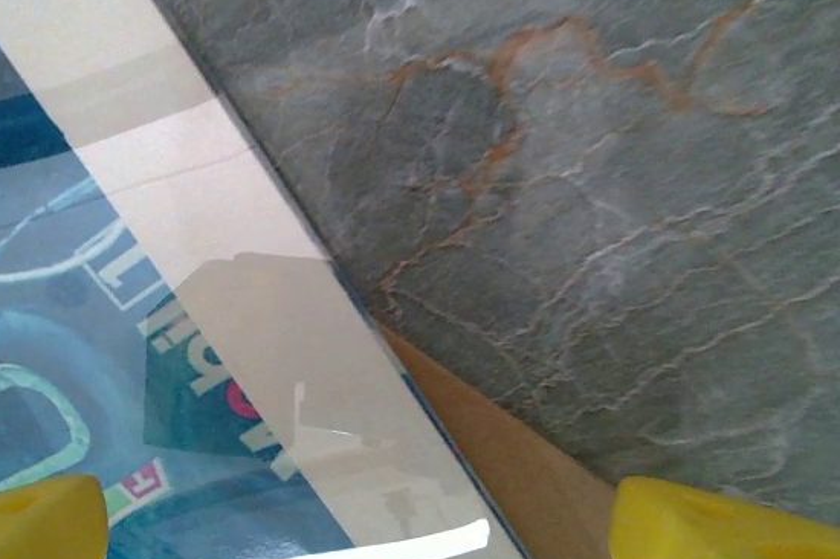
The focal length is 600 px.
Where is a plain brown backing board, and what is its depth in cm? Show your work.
Pixel: (556, 506)
Edges: (495, 500), (564, 454)
Apparent size = √((564 − 495)² + (500 − 454)²) = 83 px
Actual size ≈ 1.4 cm
Depth = focal length × actual size / apparent size = 600 × 1.4 / 83 = 10.1 cm
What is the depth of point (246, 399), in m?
0.105
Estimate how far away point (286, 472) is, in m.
0.107
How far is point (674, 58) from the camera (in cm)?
8.6
